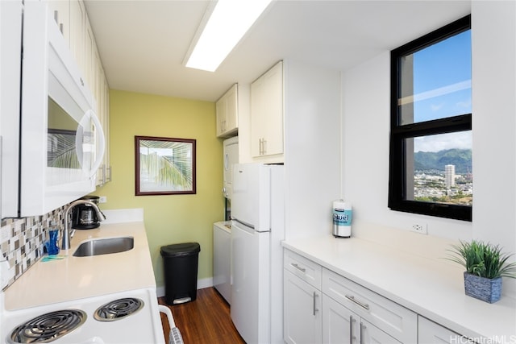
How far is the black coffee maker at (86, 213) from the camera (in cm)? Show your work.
Endpoints: (85, 196), (85, 229)
Physical size ~ 32.9 cm
Size in pixels = 229 - 196 = 33 px
Focal length ~ 270 px
Depth = focal length * physical size / size in pixels = 270 * 32.9 / 33 = 269.2 cm
